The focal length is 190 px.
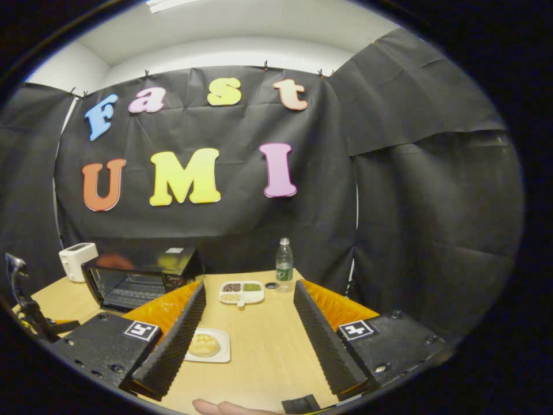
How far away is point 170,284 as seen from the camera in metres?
0.349

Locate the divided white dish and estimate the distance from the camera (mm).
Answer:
(240, 293), 569 mm

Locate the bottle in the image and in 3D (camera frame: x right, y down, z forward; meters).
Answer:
(284, 266), at (0.030, 0.217, 0.581)

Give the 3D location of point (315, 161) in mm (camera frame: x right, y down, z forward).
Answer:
(209, -266, 916)

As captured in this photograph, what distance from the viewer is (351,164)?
940 millimetres

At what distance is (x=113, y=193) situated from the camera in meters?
0.636

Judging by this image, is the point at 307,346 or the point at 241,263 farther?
the point at 241,263

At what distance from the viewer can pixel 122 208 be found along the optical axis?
65.4 centimetres

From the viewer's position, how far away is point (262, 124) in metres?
0.850

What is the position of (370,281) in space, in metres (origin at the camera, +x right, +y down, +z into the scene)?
(0.498, 0.415, 0.786)

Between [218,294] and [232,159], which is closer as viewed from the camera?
[218,294]

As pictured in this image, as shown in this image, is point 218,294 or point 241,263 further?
point 241,263

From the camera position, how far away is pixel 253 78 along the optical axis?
860mm

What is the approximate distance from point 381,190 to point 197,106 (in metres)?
1.025

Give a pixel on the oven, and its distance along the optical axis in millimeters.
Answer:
(139, 279), 498 millimeters

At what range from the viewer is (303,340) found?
34.2 cm

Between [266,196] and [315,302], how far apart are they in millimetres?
754

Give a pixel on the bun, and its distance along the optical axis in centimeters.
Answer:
[203, 344], 28.0 centimeters

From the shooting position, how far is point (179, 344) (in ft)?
0.203

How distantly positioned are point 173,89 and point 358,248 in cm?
145.9

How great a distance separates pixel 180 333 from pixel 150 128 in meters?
1.026
